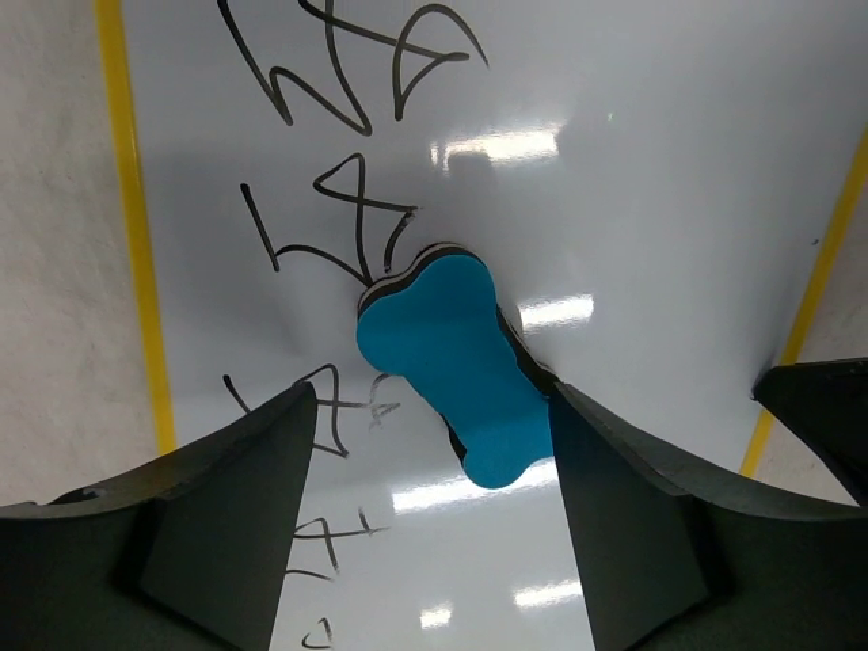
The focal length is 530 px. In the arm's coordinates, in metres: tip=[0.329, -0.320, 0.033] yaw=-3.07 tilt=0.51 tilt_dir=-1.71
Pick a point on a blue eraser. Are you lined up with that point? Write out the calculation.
Blue eraser: at (431, 328)
Spot straight below the gripper: (431, 395)
Error right in the image ≈ 0.001 m
Error up in the image ≈ 0.021 m
Image right, in the arm's axes = (cos(yaw), sin(yaw)) = (cos(-3.07), sin(-3.07)) = (-0.997, -0.072)
Image up, in the arm's axes = (-sin(yaw), cos(yaw)) = (0.072, -0.997)
Move = error right · image right + error up · image up = 0.001 · (-0.997, -0.072) + 0.021 · (0.072, -0.997) = (0.001, -0.021) m
Target = tip + move = (0.329, -0.320) + (0.001, -0.021) = (0.330, -0.341) m
Distance to move = √(0.001² + (-0.021)²) = 0.021 m
Lined up (within 0.02 m)? 0.021 ≥ 0.02, so no
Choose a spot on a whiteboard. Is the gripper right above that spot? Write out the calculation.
Whiteboard: at (638, 156)
Spot straight below the gripper: (431, 395)
Error right in the image ≈ 0.061 m
Error up in the image ≈ 0.062 m
Image right, in the arm's axes = (cos(yaw), sin(yaw)) = (cos(-3.07), sin(-3.07)) = (-0.997, -0.072)
Image up, in the arm's axes = (-sin(yaw), cos(yaw)) = (0.072, -0.997)
Move = error right · image right + error up · image up = 0.061 · (-0.997, -0.072) + 0.062 · (0.072, -0.997) = (-0.056, -0.066) m
Target = tip + move = (0.329, -0.320) + (-0.056, -0.066) = (0.273, -0.386) m
Distance to move = √((-0.056)² + (-0.066)²) = 0.087 m
Lined up (within 0.02 m)? 0.087 ≥ 0.02, so no
